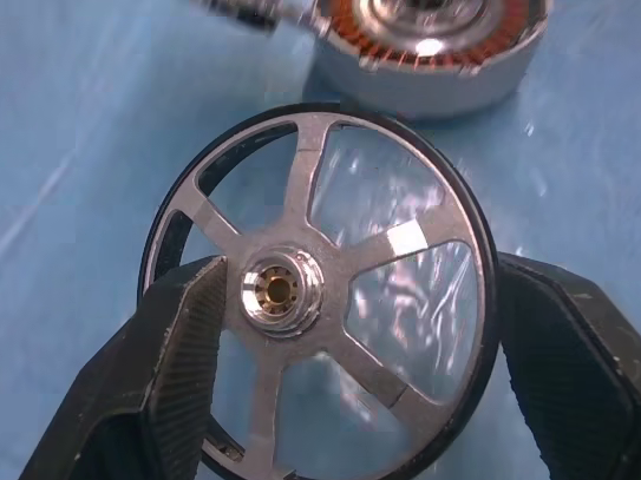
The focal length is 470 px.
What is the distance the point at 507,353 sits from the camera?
0.091m

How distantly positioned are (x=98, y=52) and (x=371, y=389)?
221 mm

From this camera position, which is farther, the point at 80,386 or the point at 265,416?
the point at 265,416

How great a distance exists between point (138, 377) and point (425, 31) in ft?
0.554

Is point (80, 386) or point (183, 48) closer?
point (80, 386)

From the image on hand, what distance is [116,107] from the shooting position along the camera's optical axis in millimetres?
212

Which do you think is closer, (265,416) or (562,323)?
(562,323)

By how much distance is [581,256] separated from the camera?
16.8 cm

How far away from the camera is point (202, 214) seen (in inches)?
4.29

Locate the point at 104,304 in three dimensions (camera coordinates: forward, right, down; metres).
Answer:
(0.177, -0.084, 0.025)

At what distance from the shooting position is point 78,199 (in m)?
0.195

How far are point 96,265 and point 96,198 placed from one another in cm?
3.1

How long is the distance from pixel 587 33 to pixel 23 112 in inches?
10.60

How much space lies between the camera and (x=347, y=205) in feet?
0.599

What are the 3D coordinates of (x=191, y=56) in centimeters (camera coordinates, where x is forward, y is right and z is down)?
(22.0, -6.3, -9.0)

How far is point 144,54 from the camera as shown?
224 mm

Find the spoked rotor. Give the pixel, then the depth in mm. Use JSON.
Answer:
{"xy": [319, 313], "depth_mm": 98}

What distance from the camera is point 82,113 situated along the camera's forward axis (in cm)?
21.3
